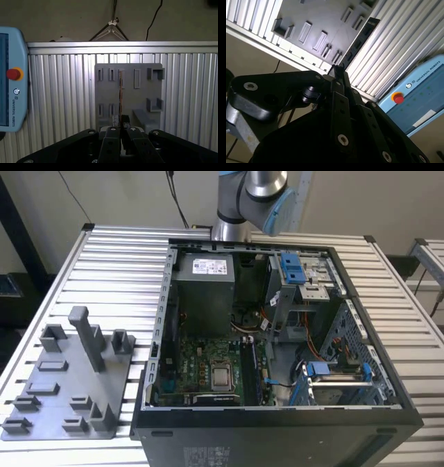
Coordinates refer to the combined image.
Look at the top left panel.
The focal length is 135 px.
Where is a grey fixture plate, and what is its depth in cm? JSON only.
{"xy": [131, 98], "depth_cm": 41.7}
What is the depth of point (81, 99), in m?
0.419
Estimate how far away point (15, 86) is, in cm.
36.8
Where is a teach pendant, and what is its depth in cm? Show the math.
Pixel: (10, 78)
Endpoints: (14, 28), (14, 131)
Size in pixels = 131 - 28 = 103 px
Actual size ~ 29.0 cm
Depth = focal length * actual size / size in pixels = 135 * 29.0 / 103 = 38.0 cm
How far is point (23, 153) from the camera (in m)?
0.434
